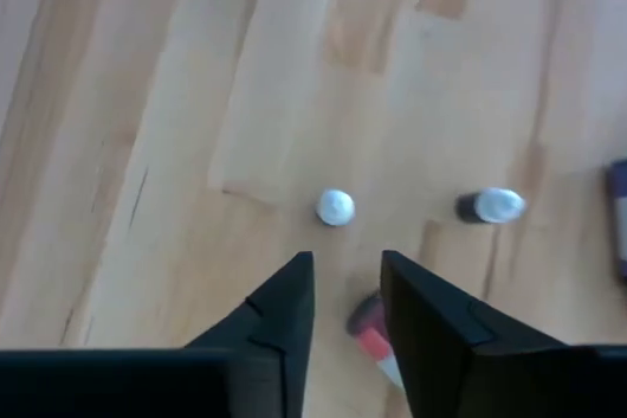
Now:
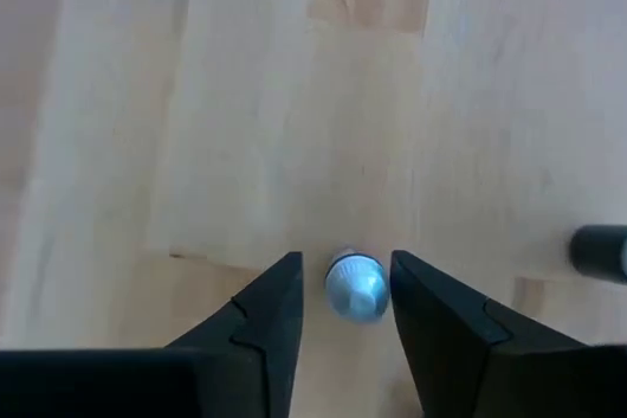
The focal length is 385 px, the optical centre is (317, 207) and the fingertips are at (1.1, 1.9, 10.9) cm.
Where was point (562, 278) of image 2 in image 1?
[451, 222]
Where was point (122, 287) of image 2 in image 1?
[191, 209]
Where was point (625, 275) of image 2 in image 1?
[480, 216]
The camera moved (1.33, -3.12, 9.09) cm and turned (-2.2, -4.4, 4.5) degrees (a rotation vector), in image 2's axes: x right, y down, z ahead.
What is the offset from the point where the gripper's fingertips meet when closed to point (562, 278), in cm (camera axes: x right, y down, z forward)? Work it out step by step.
Match in image 1: (451, 222)
Lens distortion: small
Without the rotation = (451, 222) rotated by (2.2, 4.4, -4.5) degrees = (485, 195)
Disparity in y = 195 - 278 = -83 px
Pixels from centre = 195 - 207 = -12 px
Depth = (focal length * move down - pixels from centre * move ahead) / disparity = (385 * (-3.12) - (-12) * 9.09) / (-83) = (-1201.2 - (-109.08)) / (-83) = -1092.12 / (-83) = 13.2 cm
Right of the camera = (x - centre x) * depth / focal length = (562 - 317) * 13.2 / 385 = 8.4 cm
Down from the camera = (y - centre y) * depth / focal length = (278 - 207) * 13.2 / 385 = 2.4 cm
Offset = (right, down, depth) - fingertips = (8.4, 2.4, 13.2) - (1.1, 1.9, 10.9) = (7.3, 0.5, 2.3) cm
Between the fingers? no
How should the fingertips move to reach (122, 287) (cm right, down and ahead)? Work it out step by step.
Match in image 1: (191, 209)
Lens distortion: small
Without the rotation = (191, 209) rotated by (2.2, 4.4, -4.5) degrees = (223, 203)
Disparity in x = 223 - 122 = 101 px
Pixels from centre = 223 - 317 = -94 px
Depth = (focal length * move right - pixels from centre * move ahead) / disparity = (385 * 1.33 - (-94) * 9.09) / 101 = (512.05 - (-854.46)) / 101 = 1366.51 / 101 = 13.5 cm
Right of the camera = (x - centre x) * depth / focal length = (122 - 317) * 13.5 / 385 = -6.8 cm
Down from the camera = (y - centre y) * depth / focal length = (287 - 207) * 13.5 / 385 = 2.8 cm
Offset = (right, down, depth) - fingertips = (-6.8, 2.8, 13.5) - (1.1, 1.9, 10.9) = (-7.9, 0.9, 2.6) cm
Between the fingers? no
